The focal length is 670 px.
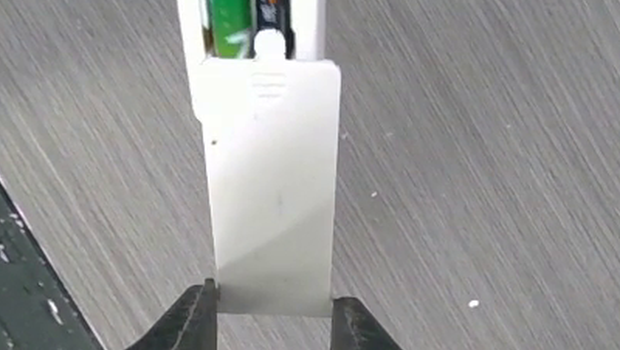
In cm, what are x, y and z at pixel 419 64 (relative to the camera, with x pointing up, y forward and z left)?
(5.7, 35.7, -5.6)

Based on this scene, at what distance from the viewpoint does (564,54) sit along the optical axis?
14.03 inches

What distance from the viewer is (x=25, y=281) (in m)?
0.363

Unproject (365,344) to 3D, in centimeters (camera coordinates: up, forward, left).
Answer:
(-2.7, 10.5, -0.9)

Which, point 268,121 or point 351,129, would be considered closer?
point 268,121

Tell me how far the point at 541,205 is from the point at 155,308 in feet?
0.709

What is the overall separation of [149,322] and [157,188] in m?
0.075

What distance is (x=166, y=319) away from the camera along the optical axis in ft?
0.383

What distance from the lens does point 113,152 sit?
0.360 m

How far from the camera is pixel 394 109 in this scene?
358 mm

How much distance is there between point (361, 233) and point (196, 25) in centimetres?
21.2

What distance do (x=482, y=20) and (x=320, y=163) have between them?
25.5 cm

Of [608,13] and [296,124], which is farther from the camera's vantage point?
[608,13]

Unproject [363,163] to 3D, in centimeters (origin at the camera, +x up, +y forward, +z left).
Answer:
(0.6, 35.9, -2.8)

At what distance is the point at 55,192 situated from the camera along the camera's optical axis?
36.0cm

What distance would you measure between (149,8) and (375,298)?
0.195 m

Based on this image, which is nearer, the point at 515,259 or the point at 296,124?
the point at 296,124

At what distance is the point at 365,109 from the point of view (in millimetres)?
358

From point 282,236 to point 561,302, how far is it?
272 mm

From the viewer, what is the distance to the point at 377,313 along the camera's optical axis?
0.363 m

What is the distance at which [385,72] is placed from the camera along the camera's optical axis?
1.172ft
